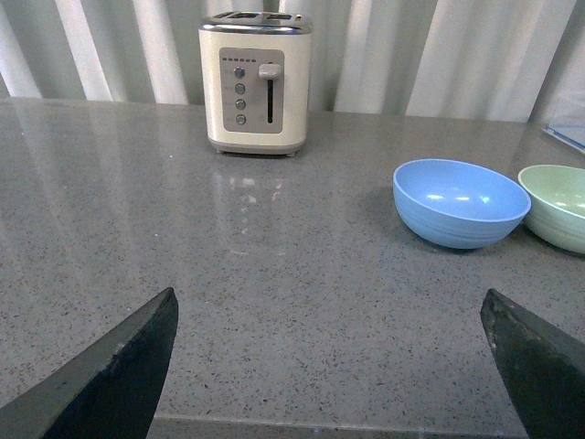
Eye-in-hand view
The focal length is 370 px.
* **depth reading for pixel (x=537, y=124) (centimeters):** 76.5
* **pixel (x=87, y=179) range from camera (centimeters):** 48.1
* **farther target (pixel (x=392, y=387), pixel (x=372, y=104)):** pixel (x=372, y=104)
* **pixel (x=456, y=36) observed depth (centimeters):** 70.0
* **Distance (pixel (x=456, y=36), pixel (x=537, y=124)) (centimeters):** 26.1
